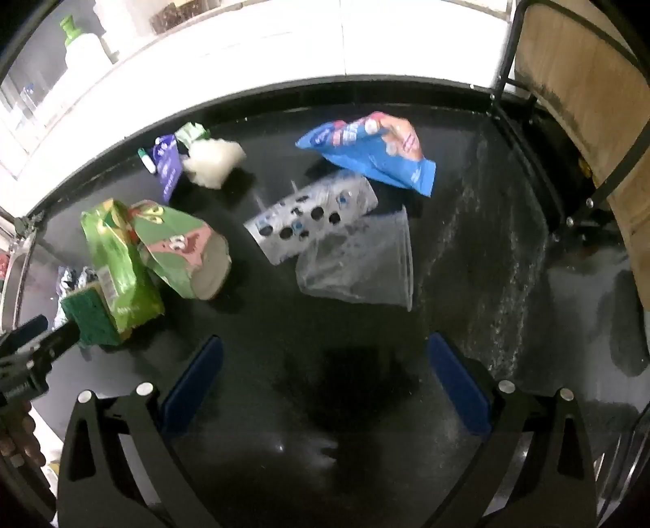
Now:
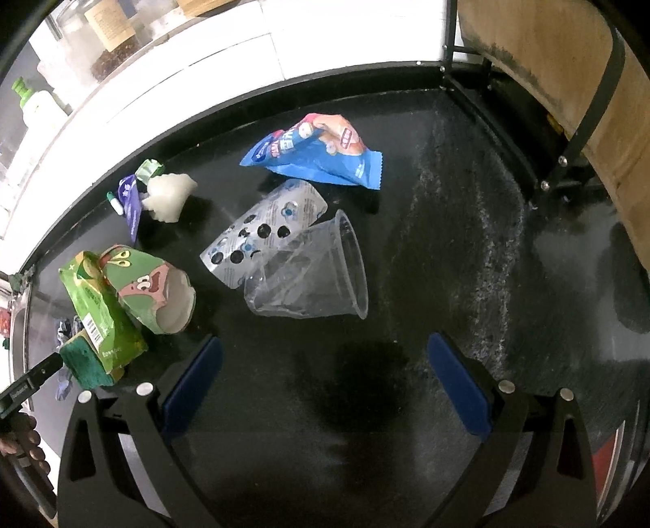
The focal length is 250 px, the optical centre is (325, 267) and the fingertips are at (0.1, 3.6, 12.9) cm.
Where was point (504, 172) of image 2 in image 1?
[534, 202]
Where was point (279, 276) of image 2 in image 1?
[332, 257]
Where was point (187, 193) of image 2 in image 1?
[235, 163]
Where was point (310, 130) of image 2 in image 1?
[376, 127]
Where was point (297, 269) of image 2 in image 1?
[351, 254]
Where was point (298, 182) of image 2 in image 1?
[353, 173]
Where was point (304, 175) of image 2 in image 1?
[357, 168]
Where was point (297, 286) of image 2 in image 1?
[349, 270]
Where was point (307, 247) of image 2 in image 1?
[360, 236]
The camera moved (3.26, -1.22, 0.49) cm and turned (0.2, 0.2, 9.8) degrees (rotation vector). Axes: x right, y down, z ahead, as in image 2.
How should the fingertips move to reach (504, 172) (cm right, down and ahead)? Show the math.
In image 1: (534, 202)
Lens distortion: too large to triangulate
Estimated depth ~ 19.1 cm
Right of the camera ~ 18.2 cm
Down from the camera ~ -9.6 cm
Offset = (right, down, depth) - fingertips = (18.2, -9.6, 19.1) - (0.1, 3.6, 12.9) = (18.1, -13.2, 6.2) cm
Is that point where the fingertips would close? no
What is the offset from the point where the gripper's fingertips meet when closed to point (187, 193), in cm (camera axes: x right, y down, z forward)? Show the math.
In image 1: (235, 163)
Lens distortion: too large to triangulate
Estimated depth ~ 22.8 cm
Right of the camera ~ -14.6 cm
Down from the camera ~ -7.8 cm
Offset = (right, down, depth) - fingertips = (-14.6, -7.8, 22.8) - (0.1, 3.6, 12.9) = (-14.7, -11.4, 9.9) cm
Is that point where the fingertips would close? no
